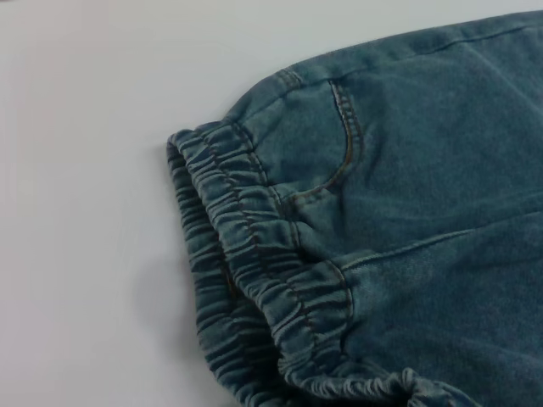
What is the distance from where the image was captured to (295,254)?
26.3cm

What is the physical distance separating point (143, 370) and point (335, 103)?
193 millimetres

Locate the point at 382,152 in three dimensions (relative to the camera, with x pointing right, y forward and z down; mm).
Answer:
(71, 315, -33)

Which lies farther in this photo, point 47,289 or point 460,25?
point 460,25

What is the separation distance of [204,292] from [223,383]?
0.045m

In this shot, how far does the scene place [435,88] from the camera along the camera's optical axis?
34.6cm

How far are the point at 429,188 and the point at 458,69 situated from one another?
0.106 metres

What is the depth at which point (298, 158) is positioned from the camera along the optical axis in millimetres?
303

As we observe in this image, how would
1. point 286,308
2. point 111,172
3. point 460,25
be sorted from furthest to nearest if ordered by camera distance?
point 460,25 → point 111,172 → point 286,308

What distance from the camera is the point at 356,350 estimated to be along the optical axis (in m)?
0.253

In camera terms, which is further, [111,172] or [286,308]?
[111,172]

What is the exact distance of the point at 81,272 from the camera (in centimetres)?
26.8

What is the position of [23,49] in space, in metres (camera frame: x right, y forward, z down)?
(-0.156, 0.336, -0.101)

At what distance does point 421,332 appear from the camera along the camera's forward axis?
10.10 inches

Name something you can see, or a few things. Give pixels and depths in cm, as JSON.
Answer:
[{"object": "puckered waist", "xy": [254, 253], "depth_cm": 25.9}]

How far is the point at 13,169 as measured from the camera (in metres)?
0.293

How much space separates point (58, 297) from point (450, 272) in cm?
20.1

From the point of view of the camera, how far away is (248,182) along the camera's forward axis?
285 mm
